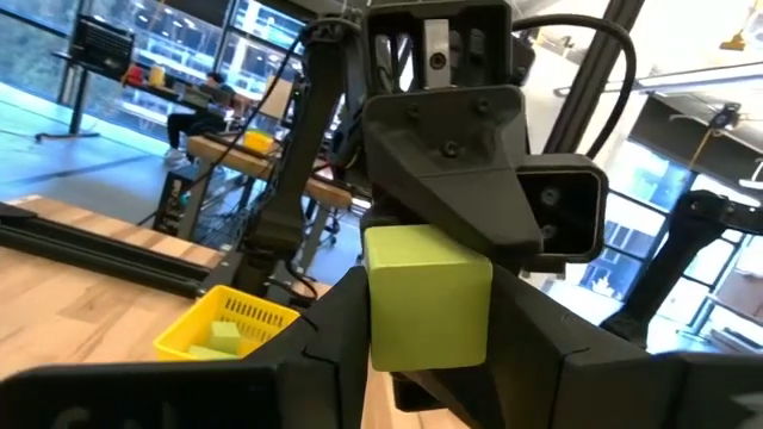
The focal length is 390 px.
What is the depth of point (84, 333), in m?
0.410
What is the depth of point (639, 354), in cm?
6.1
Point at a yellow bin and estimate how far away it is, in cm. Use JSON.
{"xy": [260, 317], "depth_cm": 50.1}
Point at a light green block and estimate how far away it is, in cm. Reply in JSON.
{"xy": [430, 278], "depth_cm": 9.0}
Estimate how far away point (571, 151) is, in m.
0.581
